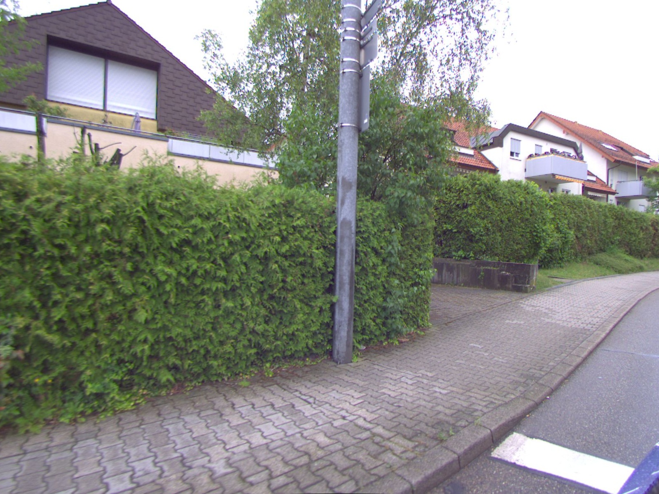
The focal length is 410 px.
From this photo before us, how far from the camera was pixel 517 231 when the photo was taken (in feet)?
43.6

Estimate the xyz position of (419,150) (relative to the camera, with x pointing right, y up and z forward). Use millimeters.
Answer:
(1333, 1382, 6030)

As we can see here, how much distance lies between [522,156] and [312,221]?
27730mm

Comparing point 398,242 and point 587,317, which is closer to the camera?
point 398,242

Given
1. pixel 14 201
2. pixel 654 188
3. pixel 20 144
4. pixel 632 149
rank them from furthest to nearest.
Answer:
pixel 632 149
pixel 654 188
pixel 20 144
pixel 14 201

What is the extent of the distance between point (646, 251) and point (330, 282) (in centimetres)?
2668

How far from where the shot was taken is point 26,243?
3.14 m

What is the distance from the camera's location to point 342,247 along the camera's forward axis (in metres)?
4.86

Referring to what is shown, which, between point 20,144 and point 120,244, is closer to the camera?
point 120,244

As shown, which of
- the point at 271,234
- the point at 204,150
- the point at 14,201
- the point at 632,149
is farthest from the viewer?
the point at 632,149

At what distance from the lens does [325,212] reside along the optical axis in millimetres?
4920

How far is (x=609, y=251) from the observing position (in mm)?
21609

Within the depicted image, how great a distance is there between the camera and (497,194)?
12512mm

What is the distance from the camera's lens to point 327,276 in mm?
5028

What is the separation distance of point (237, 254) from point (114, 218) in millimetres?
1117

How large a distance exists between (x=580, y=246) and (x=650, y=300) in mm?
9102

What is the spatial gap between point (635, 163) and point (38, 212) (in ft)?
146

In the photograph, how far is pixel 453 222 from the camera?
13441 mm

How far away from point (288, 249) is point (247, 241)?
466mm

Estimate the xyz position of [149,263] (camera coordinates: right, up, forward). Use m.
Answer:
(-1.56, -0.13, 3.59)

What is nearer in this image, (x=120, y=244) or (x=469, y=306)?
(x=120, y=244)

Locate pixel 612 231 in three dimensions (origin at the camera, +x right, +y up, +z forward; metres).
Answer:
(15.40, 0.78, 21.81)

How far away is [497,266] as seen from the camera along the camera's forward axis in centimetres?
1189
